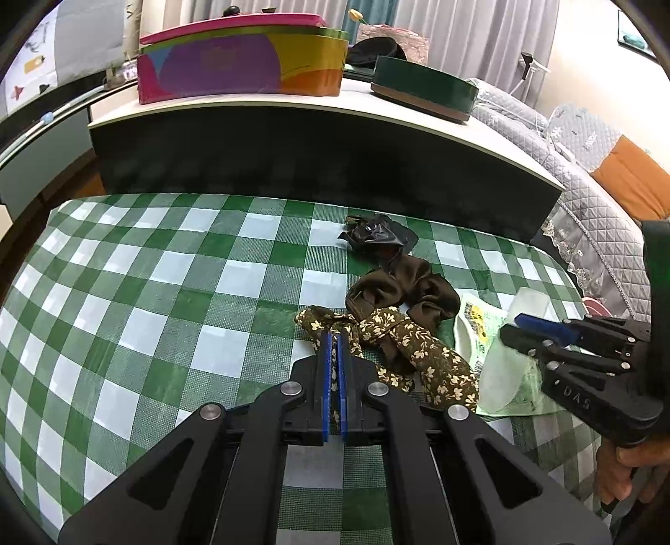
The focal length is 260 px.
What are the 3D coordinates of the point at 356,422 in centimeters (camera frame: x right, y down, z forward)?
(0.6, 4.3, 6.6)

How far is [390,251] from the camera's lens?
193 millimetres

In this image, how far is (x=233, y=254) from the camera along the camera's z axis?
19.0cm

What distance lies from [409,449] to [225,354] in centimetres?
12.0

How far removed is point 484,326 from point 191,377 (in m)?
0.209

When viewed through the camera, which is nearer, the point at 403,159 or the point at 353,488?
the point at 353,488

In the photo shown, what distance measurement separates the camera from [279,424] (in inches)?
2.44

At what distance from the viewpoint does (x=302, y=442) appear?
64 millimetres

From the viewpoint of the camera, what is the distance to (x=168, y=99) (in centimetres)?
18.8

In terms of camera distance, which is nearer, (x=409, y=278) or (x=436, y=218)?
(x=409, y=278)

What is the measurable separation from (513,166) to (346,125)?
17.6cm

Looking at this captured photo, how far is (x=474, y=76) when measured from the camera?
4.418ft

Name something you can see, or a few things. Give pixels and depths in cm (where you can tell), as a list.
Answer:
- green round tin [423, 90]: 22.6 cm
- green checked tablecloth [168, 294]: 15.5 cm
- crumpled black bag [375, 237]: 19.6 cm
- brown floral scrunchie [402, 342]: 13.5 cm
- dark brown scrunchie [402, 289]: 17.1 cm
- quilted sofa [586, 168]

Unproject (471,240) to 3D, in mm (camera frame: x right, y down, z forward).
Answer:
(148, -35, 250)

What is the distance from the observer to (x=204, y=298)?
0.160 metres

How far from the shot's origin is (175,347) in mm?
132

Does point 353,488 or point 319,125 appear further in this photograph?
point 319,125

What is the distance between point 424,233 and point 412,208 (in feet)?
0.097
